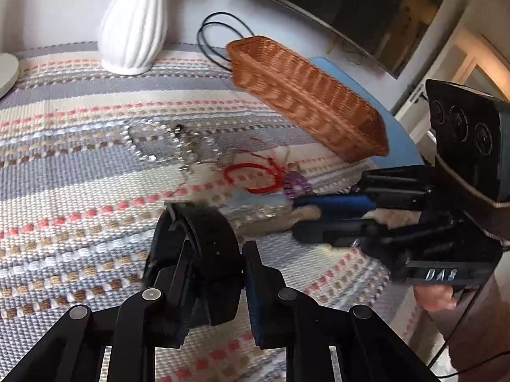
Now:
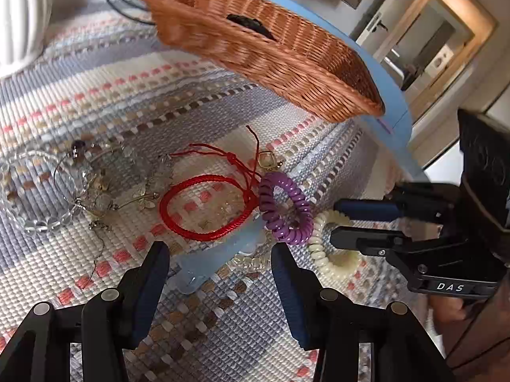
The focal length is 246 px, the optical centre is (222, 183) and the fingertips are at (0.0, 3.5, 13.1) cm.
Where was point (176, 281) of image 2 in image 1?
[225, 209]
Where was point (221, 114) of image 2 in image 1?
[269, 137]
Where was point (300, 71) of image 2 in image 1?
[328, 118]
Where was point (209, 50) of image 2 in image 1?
[267, 96]
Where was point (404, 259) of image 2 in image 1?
[384, 248]
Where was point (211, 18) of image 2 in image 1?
[271, 72]
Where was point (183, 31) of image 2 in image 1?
[251, 78]
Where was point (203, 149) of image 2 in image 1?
[254, 152]
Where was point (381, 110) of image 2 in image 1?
[385, 152]
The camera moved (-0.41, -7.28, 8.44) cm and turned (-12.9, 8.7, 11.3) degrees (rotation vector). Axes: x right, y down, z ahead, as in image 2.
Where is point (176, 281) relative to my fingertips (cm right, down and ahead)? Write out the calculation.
In image 1: (225, 209)
Lens distortion: small
Corrected for the turn = (225, 209) rotated by (12.9, -8.7, -11.3) degrees = (187, 156)
Parallax in y = 156 − 281 = -125 px
Pixels from centre = 156 − 183 = -27 px
Depth = (focal length × move down − pixels from centre × move ahead) ÷ parallax = (246 × (-7.28) − (-27) × 8.44) ÷ (-125) = (-1790.88 − (-227.88)) ÷ (-125) = -1563 ÷ (-125) = 12.5 cm
Right of the camera ≈ -2.5 cm
Down from the camera ≈ 5.4 cm
From the fingertips = (right, down, depth) − fingertips = (-2.5, 5.4, 12.5) − (0.0, 3.5, 13.1) = (-2.5, 1.9, -0.6) cm
Would the fingertips close on that exact spot? maybe
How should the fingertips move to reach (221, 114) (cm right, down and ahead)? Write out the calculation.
In image 1: (269, 137)
Lens distortion: small
Corrected for the turn = (269, 137) rotated by (12.9, -8.7, -11.3) degrees = (217, 72)
Parallax in y = 72 − 114 = -42 px
Pixels from centre = 72 − 183 = -111 px
Depth = (focal length × move down − pixels from centre × move ahead) ÷ parallax = (246 × (-7.28) − (-111) × 8.44) ÷ (-42) = (-1790.88 − (-936.84)) ÷ (-42) = -854.04 ÷ (-42) = 20.3 cm
Right of the camera = (x − centre x) × depth ÷ focal length = (221 − 222) × 20.3 ÷ 246 = -0.1 cm
Down from the camera = (y − centre y) × depth ÷ focal length = (114 − 183) × 20.3 ÷ 246 = -5.7 cm
From the fingertips = (right, down, depth) − fingertips = (-0.1, -5.7, 20.3) − (0.0, 3.5, 13.1) = (-0.1, -9.2, 7.2) cm
Would the fingertips close on that exact spot? no
